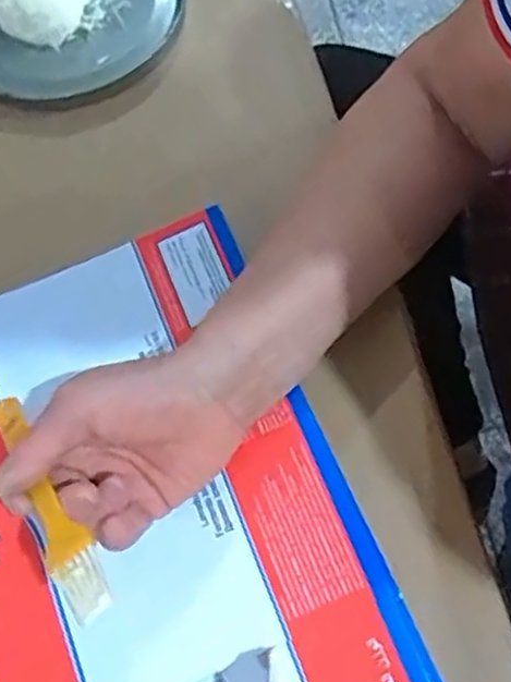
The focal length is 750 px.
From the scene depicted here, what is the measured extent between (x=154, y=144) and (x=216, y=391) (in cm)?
21.3

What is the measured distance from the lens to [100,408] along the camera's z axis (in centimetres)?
33.4

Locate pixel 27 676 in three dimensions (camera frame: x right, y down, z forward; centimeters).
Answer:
(-10.8, 16.1, 36.3)

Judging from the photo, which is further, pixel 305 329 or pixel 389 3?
pixel 389 3

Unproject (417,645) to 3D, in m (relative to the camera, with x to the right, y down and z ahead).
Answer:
(0.078, 0.146, 0.346)

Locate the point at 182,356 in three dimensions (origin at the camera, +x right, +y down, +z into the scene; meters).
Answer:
(-0.033, 0.008, 0.352)

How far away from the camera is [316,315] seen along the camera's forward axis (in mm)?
372

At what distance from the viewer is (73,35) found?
0.512 metres

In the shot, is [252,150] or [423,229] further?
[252,150]

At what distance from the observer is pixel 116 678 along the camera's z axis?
358 mm

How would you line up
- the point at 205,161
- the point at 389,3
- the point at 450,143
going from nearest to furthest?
the point at 450,143, the point at 205,161, the point at 389,3

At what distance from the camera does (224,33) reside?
51.4cm

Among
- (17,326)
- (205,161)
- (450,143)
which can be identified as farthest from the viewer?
(205,161)

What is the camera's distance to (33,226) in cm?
48.2

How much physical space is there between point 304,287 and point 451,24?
0.156 m

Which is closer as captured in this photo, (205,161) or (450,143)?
(450,143)

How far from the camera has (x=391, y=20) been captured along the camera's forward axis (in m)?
1.449

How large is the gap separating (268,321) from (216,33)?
25.3cm

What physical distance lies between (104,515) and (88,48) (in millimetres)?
323

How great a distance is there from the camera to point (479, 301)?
0.556 m

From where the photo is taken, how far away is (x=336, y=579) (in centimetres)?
35.4

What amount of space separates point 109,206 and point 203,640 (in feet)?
0.896

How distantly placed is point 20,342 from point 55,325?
2.1 centimetres
